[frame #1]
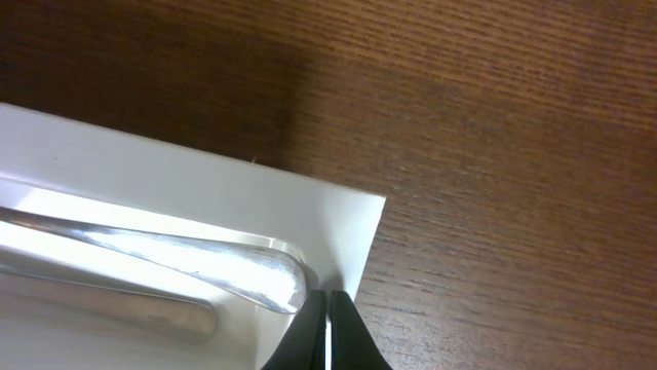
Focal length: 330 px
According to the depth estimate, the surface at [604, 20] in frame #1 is 12.8 centimetres from the camera.
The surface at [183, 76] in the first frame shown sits 12.8 centimetres from the camera.
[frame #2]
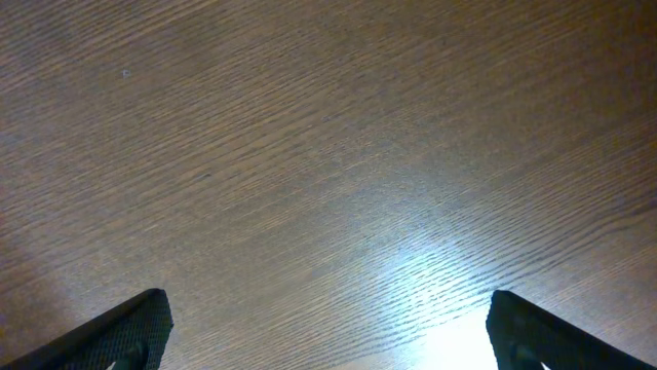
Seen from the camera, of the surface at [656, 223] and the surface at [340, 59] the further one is the surface at [656, 223].
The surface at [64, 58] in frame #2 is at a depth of 19.1 centimetres.
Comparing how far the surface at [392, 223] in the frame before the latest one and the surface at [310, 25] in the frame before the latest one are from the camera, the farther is the surface at [392, 223] in the frame before the latest one.
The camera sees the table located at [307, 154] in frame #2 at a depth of 22.2 centimetres.
